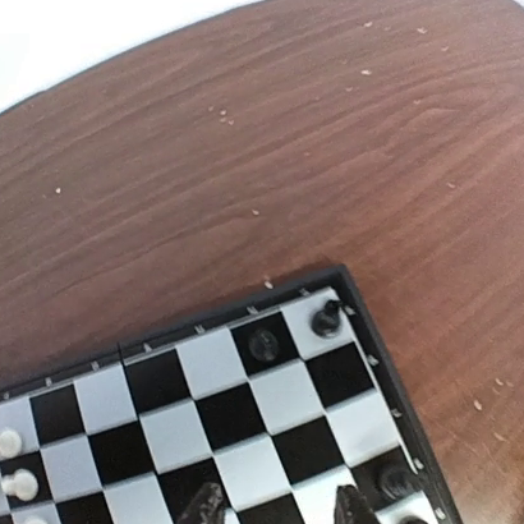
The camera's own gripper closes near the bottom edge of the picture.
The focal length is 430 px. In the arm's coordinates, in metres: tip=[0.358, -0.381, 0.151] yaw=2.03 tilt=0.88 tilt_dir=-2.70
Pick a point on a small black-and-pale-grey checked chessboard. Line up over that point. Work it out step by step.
Small black-and-pale-grey checked chessboard: at (175, 412)
Where the gripper would land: (276, 489)
Error right in the image ~ -0.054 m
Error up in the image ~ 0.039 m
Image right, in the arm's axes = (cos(yaw), sin(yaw)) = (cos(2.03), sin(2.03)) = (-0.443, 0.896)
Image up, in the arm's axes = (-sin(yaw), cos(yaw)) = (-0.896, -0.443)
Move = error right * image right + error up * image up = -0.054 * (-0.443, 0.896) + 0.039 * (-0.896, -0.443) = (-0.011, -0.066) m
Goal = tip + move = (0.358, -0.381) + (-0.011, -0.066) = (0.347, -0.447) m
Distance to move = sqrt((-0.011)**2 + (-0.066)**2) = 0.067 m
Lined up before the move (within 0.02 m)? 0.067 >= 0.02, so no
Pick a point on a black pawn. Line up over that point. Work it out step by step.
Black pawn: at (325, 322)
Where the gripper would land: (276, 489)
Error right in the image ~ 0.026 m
Error up in the image ~ 0.090 m
Image right, in the arm's axes = (cos(yaw), sin(yaw)) = (cos(2.03), sin(2.03)) = (-0.443, 0.896)
Image up, in the arm's axes = (-sin(yaw), cos(yaw)) = (-0.896, -0.443)
Move = error right * image right + error up * image up = 0.026 * (-0.443, 0.896) + 0.090 * (-0.896, -0.443) = (-0.092, -0.017) m
Goal = tip + move = (0.358, -0.381) + (-0.092, -0.017) = (0.266, -0.398) m
Distance to move = sqrt((-0.092)**2 + (-0.017)**2) = 0.094 m
Lined up before the move (within 0.02 m)? 0.094 >= 0.02, so no
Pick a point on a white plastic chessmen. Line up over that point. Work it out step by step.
White plastic chessmen: at (7, 444)
Where the gripper would land: (276, 489)
Error right in the image ~ -0.153 m
Error up in the image ~ 0.010 m
Image right, in the arm's axes = (cos(yaw), sin(yaw)) = (cos(2.03), sin(2.03)) = (-0.443, 0.896)
Image up, in the arm's axes = (-sin(yaw), cos(yaw)) = (-0.896, -0.443)
Move = error right * image right + error up * image up = -0.153 * (-0.443, 0.896) + 0.010 * (-0.896, -0.443) = (0.059, -0.142) m
Goal = tip + move = (0.358, -0.381) + (0.059, -0.142) = (0.417, -0.523) m
Distance to move = sqrt(0.059**2 + (-0.142)**2) = 0.154 m
Lined up before the move (within 0.02 m)? 0.154 >= 0.02, so no
